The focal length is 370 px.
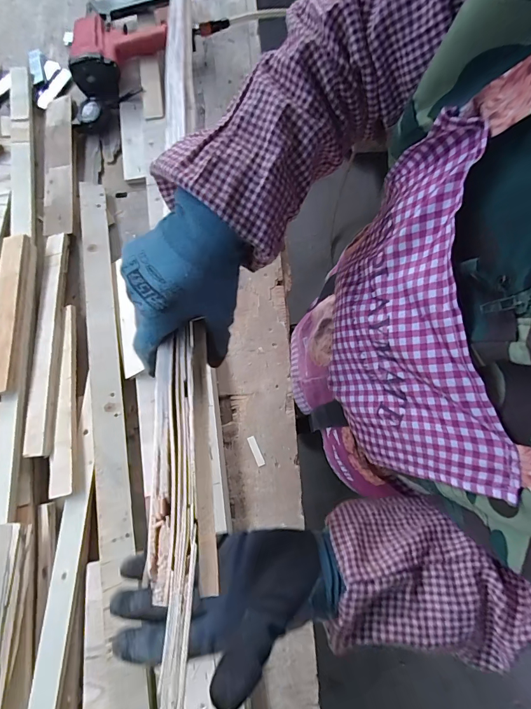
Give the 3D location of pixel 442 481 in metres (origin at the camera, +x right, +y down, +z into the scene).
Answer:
(0.123, 0.088, 0.258)

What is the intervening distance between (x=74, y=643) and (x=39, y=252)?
0.651 meters

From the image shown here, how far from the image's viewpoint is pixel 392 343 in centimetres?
25.7

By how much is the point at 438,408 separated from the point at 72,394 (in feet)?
1.958

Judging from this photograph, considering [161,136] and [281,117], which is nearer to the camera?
[281,117]

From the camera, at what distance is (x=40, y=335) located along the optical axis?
2.149ft

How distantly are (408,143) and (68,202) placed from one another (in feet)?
2.337

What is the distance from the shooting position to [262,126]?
0.248 metres

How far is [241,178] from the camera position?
245 mm

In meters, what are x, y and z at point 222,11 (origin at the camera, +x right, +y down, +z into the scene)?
(-0.100, -0.801, 0.871)

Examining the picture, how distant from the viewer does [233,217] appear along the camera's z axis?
248 mm

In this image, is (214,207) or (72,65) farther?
(72,65)

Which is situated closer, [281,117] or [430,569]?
[281,117]

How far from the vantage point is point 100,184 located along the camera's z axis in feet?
2.448

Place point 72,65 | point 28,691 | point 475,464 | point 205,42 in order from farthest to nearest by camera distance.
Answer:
1. point 205,42
2. point 72,65
3. point 28,691
4. point 475,464

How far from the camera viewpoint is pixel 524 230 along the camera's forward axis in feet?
0.663

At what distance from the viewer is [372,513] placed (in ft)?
1.029

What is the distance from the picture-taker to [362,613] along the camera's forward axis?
25.9 centimetres

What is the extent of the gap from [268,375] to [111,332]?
0.953ft

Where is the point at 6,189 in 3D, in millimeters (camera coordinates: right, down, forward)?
(-522, -332, 749)

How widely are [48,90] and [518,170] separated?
983mm

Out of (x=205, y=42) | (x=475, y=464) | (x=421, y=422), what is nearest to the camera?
(x=475, y=464)

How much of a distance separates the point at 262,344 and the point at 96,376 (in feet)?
0.959
